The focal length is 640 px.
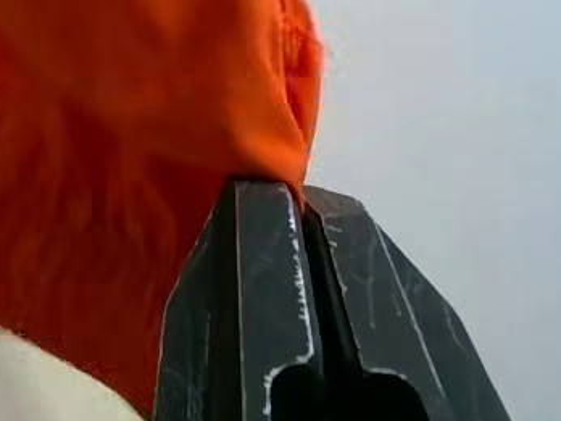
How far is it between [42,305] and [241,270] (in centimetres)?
8.0

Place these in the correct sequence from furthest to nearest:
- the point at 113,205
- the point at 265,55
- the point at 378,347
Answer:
the point at 113,205, the point at 265,55, the point at 378,347

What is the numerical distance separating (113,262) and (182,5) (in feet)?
0.18

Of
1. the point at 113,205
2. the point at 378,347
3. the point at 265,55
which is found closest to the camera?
the point at 378,347

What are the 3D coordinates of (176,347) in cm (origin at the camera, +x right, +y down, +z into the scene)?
(-1.0, 1.4, 6.5)

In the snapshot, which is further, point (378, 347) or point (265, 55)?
point (265, 55)

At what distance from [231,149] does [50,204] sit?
2.29 inches

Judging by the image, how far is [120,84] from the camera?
95mm

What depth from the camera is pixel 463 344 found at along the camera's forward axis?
2.60 inches

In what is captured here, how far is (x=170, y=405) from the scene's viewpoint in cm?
6.1

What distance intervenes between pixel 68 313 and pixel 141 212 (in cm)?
3.2

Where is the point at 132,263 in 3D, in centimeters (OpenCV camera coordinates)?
(-2.7, 1.0, 11.8)

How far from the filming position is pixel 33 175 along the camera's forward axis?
12.8 centimetres

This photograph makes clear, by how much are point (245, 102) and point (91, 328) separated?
6.4cm

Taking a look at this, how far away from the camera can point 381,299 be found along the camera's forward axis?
66 mm

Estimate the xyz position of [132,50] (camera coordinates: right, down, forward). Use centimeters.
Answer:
(-2.2, -2.4, 9.1)

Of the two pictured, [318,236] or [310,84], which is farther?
[310,84]

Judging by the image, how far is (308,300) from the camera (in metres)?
0.06

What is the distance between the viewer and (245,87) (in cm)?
8.6

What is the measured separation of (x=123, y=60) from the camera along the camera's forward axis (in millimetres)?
93

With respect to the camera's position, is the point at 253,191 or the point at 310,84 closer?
the point at 253,191

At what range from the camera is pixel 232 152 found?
0.279ft

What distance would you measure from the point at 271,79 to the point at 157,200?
3.2 centimetres
